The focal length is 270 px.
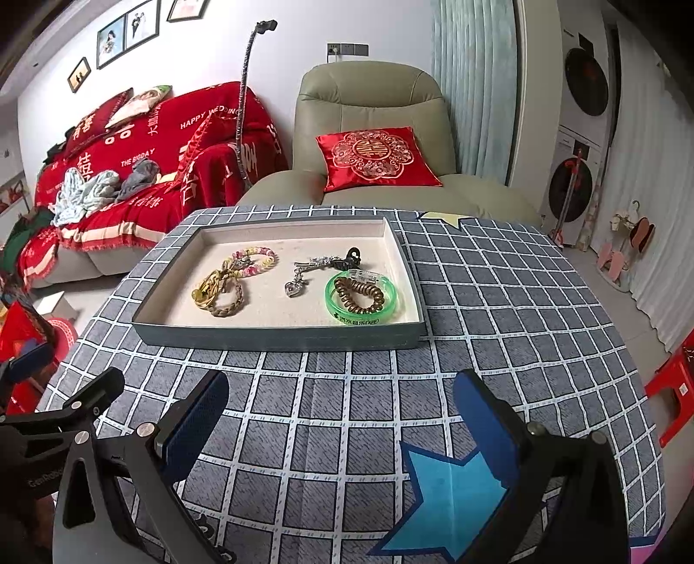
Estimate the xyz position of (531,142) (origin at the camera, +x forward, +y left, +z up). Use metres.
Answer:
(0.825, -0.867, 0.696)

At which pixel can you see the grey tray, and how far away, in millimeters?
(277, 336), 220 millimeters

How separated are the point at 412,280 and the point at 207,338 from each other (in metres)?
0.20

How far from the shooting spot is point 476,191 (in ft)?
2.60

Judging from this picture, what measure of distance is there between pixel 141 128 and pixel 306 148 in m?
1.18

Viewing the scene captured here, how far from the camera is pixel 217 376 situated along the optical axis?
0.322ft

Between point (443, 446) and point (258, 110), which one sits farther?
point (258, 110)

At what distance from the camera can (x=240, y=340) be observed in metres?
0.22

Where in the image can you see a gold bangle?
(207, 289)

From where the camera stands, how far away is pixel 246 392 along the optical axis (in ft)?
0.67

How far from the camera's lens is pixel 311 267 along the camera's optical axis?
323 mm

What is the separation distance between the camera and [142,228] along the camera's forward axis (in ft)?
2.90

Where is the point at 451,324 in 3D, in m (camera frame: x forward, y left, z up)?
(0.258, -0.115, -0.029)

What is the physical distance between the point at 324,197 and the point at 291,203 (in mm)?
177

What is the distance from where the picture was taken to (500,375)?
20.7 centimetres

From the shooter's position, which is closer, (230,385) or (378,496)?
(378,496)

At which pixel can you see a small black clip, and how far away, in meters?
(351, 256), 0.318 meters

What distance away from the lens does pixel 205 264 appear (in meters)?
0.34

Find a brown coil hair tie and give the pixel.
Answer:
[360,294]

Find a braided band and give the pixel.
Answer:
(232, 301)

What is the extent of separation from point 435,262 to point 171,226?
3.297 ft

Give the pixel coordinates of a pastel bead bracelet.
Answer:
(258, 256)

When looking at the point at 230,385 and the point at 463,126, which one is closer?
the point at 230,385
